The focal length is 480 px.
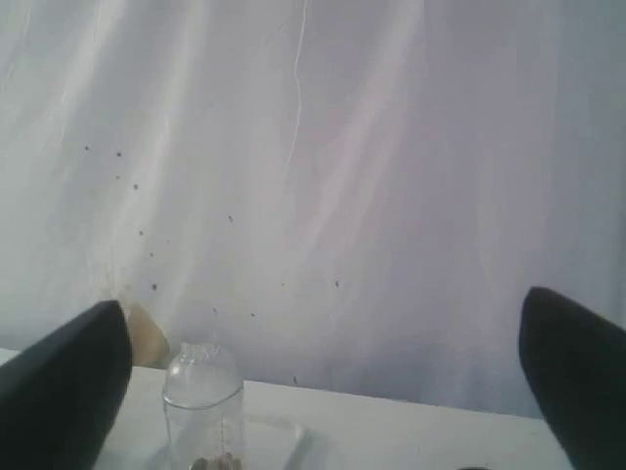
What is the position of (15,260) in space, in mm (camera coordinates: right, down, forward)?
(-590, 94, 967)

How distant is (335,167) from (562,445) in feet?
2.33

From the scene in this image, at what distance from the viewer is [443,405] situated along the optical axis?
821 mm

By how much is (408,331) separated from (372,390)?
12.8 centimetres

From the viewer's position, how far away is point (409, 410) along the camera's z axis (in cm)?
75.1

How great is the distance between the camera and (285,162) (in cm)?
82.2

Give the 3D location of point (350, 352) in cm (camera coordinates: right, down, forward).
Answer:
(6.8, 24.2, 84.6)

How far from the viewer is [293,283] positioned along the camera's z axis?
2.790 feet

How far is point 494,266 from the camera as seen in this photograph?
767 millimetres

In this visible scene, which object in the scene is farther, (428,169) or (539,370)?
(428,169)

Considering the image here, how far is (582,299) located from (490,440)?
25.5 centimetres

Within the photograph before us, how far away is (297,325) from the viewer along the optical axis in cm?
86.1

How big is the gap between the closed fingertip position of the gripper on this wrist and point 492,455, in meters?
0.65

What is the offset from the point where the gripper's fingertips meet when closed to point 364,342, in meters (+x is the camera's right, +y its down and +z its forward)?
(0.089, 0.189, 0.717)

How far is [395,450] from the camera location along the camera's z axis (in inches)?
26.22

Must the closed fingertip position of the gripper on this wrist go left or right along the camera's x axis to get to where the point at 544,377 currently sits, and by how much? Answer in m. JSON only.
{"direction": "right", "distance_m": 0.051}

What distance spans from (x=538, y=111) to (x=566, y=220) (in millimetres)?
170

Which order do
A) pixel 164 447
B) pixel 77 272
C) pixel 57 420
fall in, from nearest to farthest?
pixel 57 420, pixel 164 447, pixel 77 272

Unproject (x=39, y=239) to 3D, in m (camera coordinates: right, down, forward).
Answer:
(-0.530, 0.050, 0.948)

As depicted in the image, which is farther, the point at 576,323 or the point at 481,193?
the point at 481,193

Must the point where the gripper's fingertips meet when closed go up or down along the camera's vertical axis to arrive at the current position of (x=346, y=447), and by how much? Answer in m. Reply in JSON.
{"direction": "down", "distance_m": 0.291}

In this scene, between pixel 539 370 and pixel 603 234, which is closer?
pixel 539 370

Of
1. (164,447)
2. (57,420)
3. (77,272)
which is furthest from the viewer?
(77,272)

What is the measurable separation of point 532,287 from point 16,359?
782mm

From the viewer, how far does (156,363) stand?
0.94m

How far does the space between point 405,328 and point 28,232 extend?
739mm

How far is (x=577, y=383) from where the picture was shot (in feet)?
0.32
